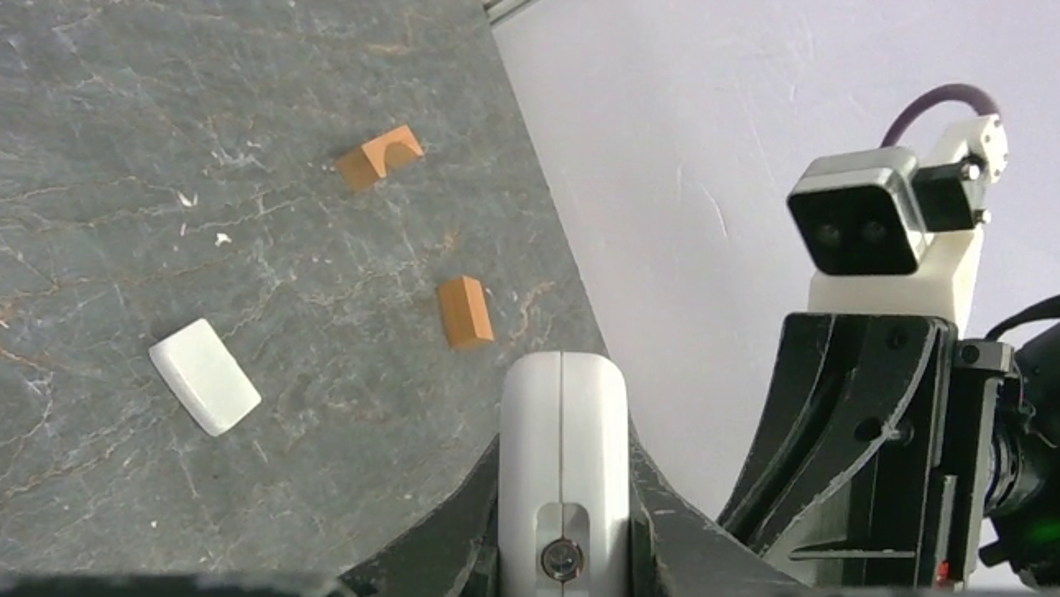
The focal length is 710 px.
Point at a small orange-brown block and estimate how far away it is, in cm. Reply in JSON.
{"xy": [462, 291], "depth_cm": 53.4}
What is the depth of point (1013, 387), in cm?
27.7
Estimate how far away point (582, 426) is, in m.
0.093
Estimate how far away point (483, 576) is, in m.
0.087
